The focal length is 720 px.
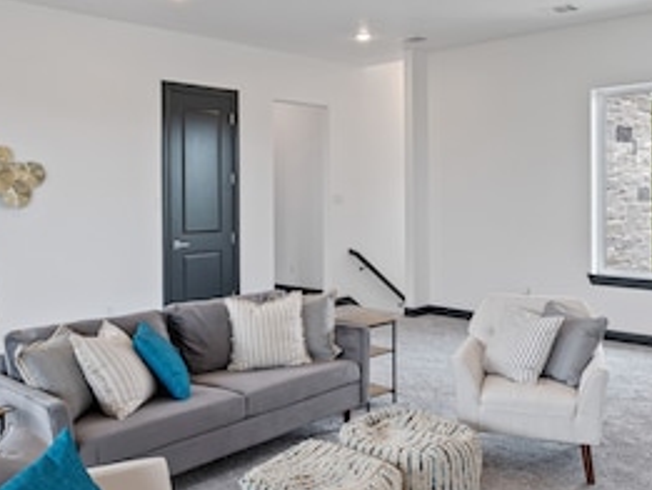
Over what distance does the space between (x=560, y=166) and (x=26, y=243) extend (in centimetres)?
456

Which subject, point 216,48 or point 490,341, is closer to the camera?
point 490,341

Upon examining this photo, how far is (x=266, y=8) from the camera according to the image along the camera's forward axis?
552 centimetres

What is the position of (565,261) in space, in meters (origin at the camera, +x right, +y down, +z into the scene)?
(2.15, 0.13, 6.45)

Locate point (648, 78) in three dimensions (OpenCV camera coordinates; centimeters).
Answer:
(266, -138, 586)

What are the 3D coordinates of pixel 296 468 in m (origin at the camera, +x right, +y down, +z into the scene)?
(-0.11, 0.82, 2.71)

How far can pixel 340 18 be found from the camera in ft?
19.3

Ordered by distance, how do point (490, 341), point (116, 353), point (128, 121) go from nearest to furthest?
point (116, 353), point (490, 341), point (128, 121)

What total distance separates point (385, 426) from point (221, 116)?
4.35 m

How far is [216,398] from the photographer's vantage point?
337 centimetres

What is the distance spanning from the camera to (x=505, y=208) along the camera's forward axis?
6.86 meters

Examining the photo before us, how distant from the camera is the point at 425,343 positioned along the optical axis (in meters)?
6.24

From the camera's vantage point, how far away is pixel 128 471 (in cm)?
216

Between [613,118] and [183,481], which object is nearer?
[183,481]

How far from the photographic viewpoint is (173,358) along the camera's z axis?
11.1ft

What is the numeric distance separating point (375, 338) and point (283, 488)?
3869 millimetres

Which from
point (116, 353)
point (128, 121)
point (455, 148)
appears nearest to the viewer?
point (116, 353)

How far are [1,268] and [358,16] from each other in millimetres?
3413

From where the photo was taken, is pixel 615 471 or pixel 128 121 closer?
pixel 615 471

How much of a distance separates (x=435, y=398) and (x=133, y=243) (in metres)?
2.98

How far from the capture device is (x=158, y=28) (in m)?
6.21

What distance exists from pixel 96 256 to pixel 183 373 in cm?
291

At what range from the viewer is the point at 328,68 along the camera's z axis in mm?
7782
